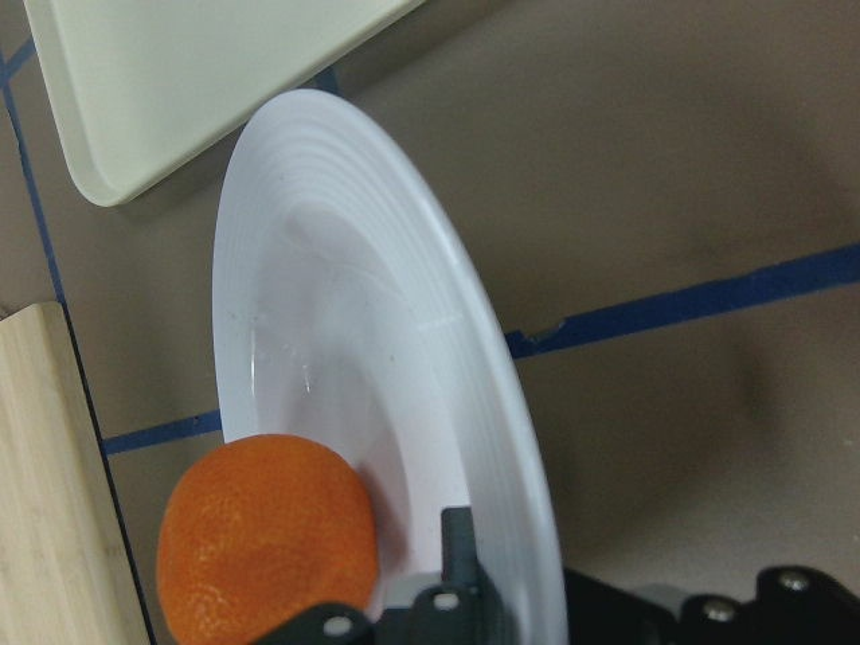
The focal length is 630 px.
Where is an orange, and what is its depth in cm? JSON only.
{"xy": [266, 538], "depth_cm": 18.5}
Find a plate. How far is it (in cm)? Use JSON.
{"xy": [359, 343], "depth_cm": 21.1}
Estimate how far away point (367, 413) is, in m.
0.219
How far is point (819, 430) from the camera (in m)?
0.172
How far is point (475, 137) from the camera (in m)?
0.217
